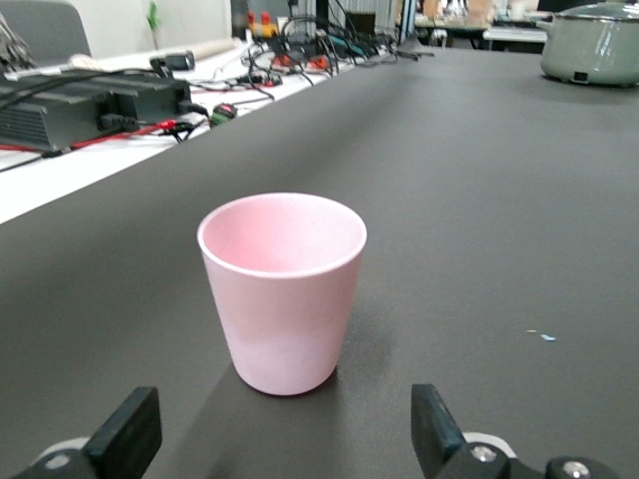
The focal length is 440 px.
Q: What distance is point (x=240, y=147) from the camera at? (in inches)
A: It's about 21.9 in away.
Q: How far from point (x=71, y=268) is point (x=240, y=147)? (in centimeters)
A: About 29.3 cm apart.
